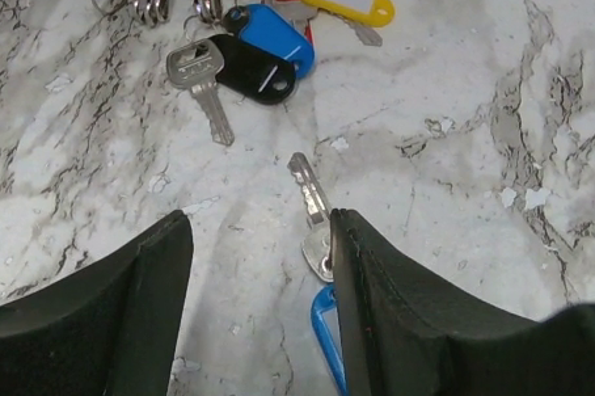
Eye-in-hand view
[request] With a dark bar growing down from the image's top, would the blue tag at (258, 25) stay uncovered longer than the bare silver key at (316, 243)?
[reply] no
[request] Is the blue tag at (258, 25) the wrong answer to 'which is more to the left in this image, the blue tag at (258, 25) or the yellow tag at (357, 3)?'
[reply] no
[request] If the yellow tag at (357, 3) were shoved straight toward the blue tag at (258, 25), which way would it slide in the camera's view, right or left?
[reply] left
